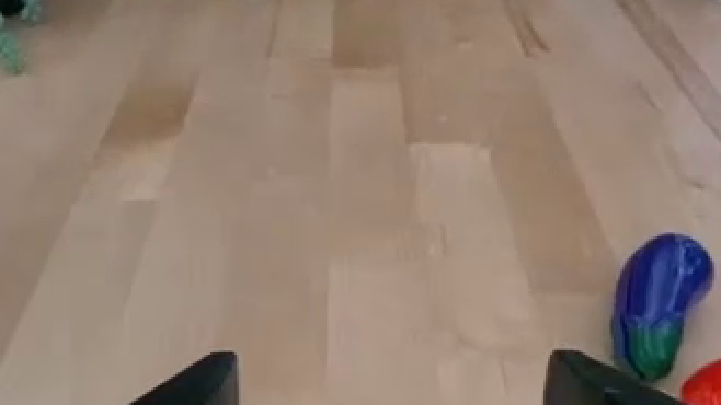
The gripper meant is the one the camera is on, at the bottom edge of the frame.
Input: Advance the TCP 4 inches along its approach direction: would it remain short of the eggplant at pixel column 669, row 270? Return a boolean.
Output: true
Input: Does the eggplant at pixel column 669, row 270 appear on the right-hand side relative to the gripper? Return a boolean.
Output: true
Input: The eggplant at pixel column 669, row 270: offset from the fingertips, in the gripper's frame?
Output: right by 5.4 inches, down by 1.9 inches, forward by 7.3 inches
